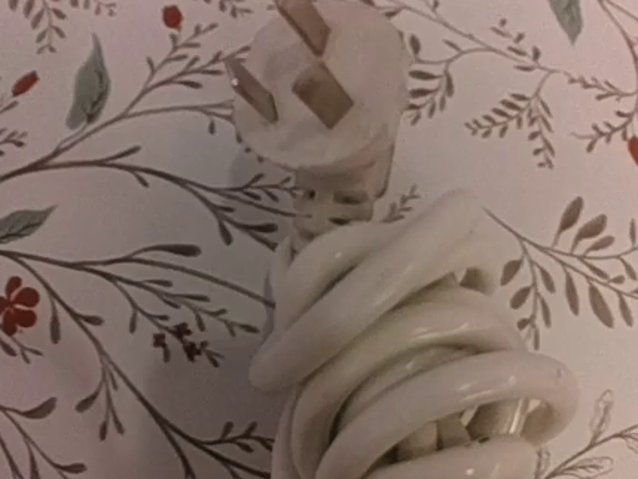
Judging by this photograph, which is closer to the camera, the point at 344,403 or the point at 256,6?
the point at 344,403

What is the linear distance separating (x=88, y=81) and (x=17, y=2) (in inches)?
2.06

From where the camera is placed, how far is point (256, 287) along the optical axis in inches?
4.95

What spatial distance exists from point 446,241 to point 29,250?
0.362 feet

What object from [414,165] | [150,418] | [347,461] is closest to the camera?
[347,461]

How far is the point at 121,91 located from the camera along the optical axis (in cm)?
13.7

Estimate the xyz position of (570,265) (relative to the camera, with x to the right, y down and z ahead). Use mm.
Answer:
(71, 7, 132)

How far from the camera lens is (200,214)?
5.10 inches

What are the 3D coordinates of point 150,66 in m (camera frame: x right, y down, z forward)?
(-0.050, -0.052, 0.140)

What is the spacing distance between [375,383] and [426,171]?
0.251 ft

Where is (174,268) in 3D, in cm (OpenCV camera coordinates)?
(-3.7, 0.7, 12.6)

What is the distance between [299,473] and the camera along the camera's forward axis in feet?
0.253

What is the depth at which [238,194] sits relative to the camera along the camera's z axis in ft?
0.432

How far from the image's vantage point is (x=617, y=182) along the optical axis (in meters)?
0.140

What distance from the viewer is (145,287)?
124 millimetres

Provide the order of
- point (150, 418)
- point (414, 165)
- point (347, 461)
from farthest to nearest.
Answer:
point (414, 165) → point (150, 418) → point (347, 461)

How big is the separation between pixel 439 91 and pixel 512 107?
0.077 ft

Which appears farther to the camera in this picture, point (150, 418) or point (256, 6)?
point (256, 6)

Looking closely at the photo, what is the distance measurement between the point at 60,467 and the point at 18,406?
20mm

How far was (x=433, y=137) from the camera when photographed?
139mm

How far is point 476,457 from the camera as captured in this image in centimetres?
7.0

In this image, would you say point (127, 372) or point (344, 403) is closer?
point (344, 403)

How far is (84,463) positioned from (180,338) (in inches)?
1.67
